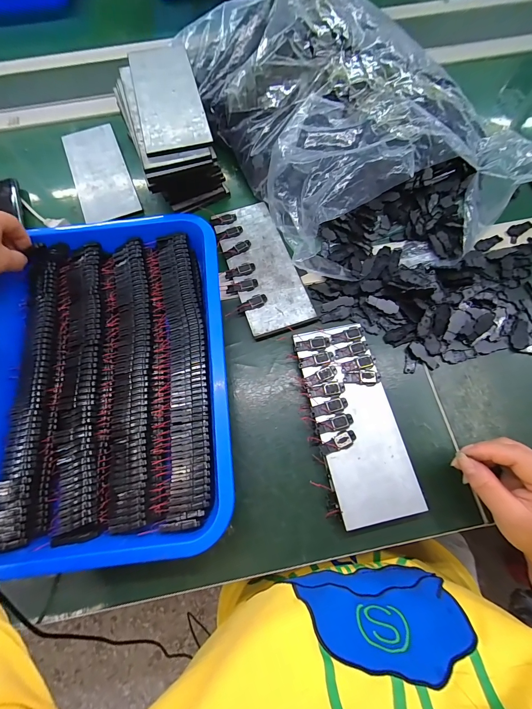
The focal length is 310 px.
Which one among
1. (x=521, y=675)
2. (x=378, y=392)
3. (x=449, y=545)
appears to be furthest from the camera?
(x=449, y=545)

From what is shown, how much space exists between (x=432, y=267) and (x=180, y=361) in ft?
1.047

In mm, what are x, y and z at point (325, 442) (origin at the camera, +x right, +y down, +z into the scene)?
(60, 88, 308)

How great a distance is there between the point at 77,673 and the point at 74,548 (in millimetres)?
1032

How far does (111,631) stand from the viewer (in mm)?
920

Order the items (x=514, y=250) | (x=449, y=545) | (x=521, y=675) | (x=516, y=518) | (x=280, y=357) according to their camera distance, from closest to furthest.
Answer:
(x=521, y=675) → (x=516, y=518) → (x=280, y=357) → (x=514, y=250) → (x=449, y=545)

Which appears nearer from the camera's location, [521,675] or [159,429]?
[521,675]

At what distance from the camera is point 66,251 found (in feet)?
1.256

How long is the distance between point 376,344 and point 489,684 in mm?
277

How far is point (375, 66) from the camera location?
40.8 cm

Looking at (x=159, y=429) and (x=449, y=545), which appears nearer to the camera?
(x=159, y=429)

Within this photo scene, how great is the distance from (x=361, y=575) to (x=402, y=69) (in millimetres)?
604

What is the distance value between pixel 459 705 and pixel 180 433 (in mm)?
270

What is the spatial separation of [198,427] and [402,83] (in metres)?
0.506

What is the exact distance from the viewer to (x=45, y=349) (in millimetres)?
334

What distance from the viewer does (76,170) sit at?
469mm

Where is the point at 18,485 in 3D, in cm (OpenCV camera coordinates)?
(-23.1, 12.2, 28.6)

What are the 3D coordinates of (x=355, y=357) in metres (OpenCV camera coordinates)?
(0.099, 0.004, 0.340)

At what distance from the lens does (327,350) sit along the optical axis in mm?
342

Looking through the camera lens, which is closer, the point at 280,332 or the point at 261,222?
the point at 280,332

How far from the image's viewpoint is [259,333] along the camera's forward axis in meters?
0.363

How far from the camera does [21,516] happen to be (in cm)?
27.8

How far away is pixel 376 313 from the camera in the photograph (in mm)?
371
